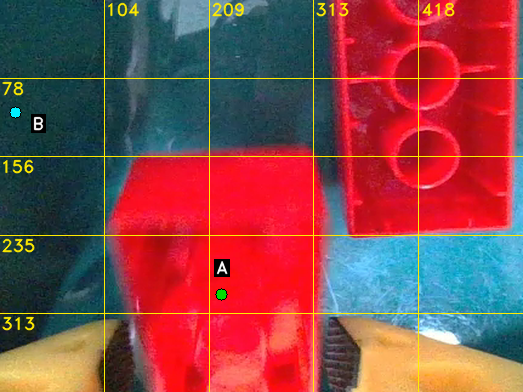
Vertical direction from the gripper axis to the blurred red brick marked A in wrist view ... up
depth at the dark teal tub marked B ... 0.077 metres
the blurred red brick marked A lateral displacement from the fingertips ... 0.002 metres left
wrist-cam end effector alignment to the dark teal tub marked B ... 0.035 metres left and 0.046 metres up
